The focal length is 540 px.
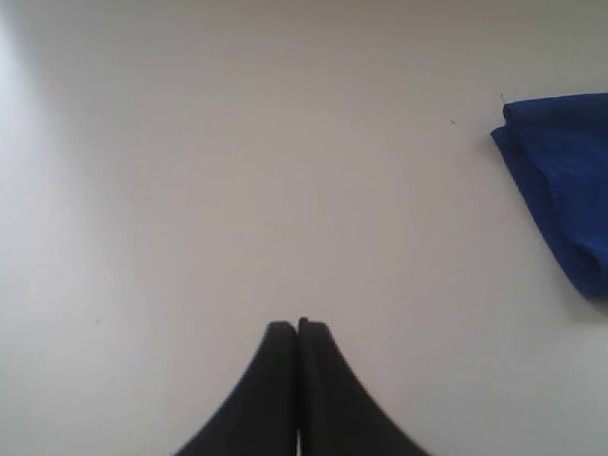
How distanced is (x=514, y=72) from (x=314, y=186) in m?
0.22

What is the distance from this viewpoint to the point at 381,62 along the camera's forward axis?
477 millimetres

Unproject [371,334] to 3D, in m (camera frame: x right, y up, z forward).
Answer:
(0.033, -0.052, 0.269)

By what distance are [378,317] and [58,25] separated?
481mm

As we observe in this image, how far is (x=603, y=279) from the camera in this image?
0.912 feet

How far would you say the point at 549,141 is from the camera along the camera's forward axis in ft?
1.18

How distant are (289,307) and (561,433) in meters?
0.13

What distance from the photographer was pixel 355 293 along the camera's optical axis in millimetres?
286

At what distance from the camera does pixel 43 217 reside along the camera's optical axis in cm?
33.7

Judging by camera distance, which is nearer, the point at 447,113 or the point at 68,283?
the point at 68,283

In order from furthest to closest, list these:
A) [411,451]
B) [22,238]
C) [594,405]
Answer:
[22,238] → [594,405] → [411,451]

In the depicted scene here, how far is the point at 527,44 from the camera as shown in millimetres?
489

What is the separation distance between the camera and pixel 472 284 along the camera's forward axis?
0.29m

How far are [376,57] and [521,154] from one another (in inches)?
7.08

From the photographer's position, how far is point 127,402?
0.802 feet

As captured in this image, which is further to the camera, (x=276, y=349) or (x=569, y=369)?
(x=569, y=369)

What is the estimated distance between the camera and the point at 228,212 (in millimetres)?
336

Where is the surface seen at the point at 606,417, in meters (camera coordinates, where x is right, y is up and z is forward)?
(0.129, -0.081, 0.238)

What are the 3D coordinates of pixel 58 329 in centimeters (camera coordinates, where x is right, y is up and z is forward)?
(-12.5, -5.2, 27.4)

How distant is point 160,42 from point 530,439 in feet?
1.51

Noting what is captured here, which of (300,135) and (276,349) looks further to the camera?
(300,135)

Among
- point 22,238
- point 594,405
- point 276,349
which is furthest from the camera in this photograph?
point 22,238

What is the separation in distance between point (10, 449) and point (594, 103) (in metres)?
0.40
